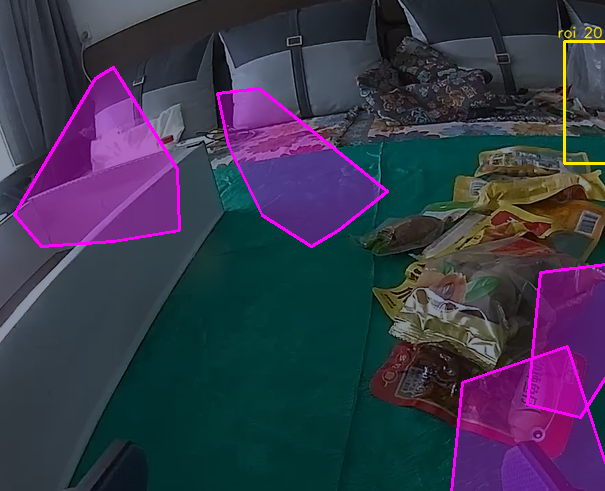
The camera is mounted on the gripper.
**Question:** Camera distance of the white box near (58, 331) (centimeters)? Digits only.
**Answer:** 24

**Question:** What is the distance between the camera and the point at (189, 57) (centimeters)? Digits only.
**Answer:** 147

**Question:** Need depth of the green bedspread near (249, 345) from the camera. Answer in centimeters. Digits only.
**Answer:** 30

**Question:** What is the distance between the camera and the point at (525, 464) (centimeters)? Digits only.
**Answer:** 9

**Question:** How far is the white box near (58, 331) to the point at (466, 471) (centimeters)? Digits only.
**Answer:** 25

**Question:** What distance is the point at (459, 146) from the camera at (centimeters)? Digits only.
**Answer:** 62

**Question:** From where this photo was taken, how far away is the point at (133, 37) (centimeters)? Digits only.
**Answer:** 157

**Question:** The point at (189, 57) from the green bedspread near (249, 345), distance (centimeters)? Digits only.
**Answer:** 148

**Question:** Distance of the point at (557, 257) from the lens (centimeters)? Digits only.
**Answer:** 22

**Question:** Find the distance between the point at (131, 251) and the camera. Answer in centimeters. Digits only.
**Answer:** 33

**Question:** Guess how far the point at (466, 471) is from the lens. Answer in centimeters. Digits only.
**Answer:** 17

